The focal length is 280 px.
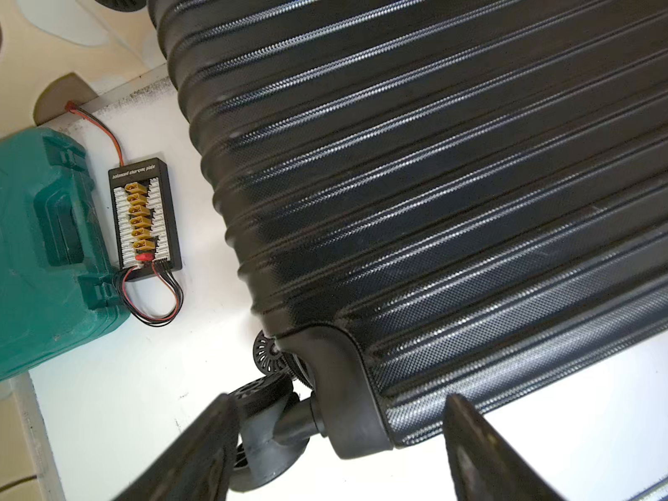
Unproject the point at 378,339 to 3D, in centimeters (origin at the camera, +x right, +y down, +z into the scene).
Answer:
(2.1, 3.9, 13.1)

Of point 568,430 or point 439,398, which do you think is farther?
point 568,430

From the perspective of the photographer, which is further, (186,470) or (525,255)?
(525,255)

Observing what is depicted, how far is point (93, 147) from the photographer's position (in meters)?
0.39

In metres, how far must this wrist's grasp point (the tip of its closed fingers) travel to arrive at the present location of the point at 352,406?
0.04

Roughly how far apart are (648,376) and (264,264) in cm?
46.1

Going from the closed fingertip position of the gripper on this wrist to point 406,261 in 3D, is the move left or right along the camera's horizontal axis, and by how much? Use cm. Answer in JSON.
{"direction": "right", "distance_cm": 3.3}

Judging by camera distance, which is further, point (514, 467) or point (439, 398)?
point (439, 398)

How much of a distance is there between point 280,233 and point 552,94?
159 mm

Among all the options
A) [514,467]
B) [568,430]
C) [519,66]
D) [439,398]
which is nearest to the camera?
[514,467]

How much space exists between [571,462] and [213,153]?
0.46m

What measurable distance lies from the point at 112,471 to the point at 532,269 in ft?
1.56

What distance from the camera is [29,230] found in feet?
1.05

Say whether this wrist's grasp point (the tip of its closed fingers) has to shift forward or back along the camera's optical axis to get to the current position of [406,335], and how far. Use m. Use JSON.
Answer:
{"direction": "forward", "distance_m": 0.035}

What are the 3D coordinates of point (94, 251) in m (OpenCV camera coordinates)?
(-0.280, 0.002, 0.333)

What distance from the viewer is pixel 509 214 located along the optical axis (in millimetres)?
136

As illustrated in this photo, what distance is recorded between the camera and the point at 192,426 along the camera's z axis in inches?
3.03

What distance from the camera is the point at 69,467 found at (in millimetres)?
341

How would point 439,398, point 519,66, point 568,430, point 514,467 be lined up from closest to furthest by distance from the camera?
point 514,467 → point 439,398 → point 519,66 → point 568,430

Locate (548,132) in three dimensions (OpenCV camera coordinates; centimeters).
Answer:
(11.2, -5.7, 14.2)

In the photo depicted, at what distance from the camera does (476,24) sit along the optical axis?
15.1cm

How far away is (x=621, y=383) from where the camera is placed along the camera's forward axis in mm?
319

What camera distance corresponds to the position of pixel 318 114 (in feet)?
0.48

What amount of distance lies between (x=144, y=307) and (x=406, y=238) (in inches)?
14.17

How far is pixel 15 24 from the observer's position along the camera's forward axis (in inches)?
12.32

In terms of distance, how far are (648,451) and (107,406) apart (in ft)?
2.08

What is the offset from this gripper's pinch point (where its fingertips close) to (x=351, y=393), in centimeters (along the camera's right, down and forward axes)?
(0.6, 1.2, 3.3)
